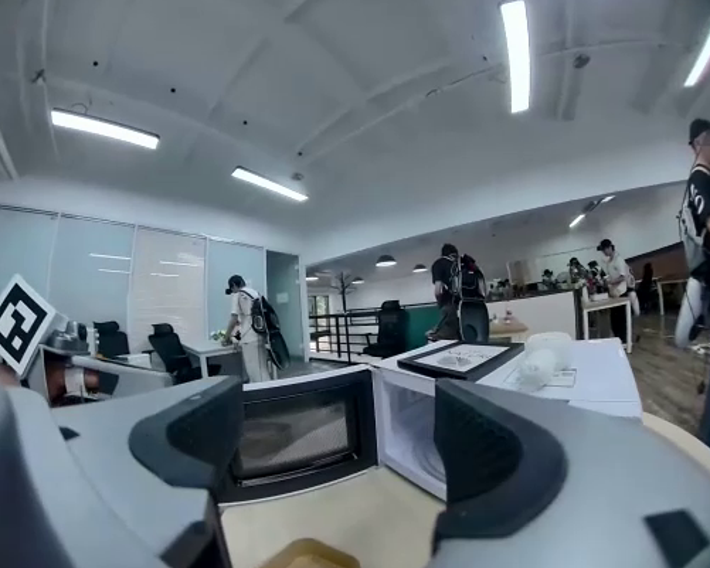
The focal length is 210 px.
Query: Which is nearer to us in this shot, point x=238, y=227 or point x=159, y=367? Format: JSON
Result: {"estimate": "point x=159, y=367"}
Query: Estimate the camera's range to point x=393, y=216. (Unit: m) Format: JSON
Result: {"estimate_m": 3.62}
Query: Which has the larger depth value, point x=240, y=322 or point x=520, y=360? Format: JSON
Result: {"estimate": "point x=240, y=322"}
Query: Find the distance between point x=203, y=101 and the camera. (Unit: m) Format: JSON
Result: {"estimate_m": 1.83}
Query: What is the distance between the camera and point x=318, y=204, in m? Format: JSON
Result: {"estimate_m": 4.61}
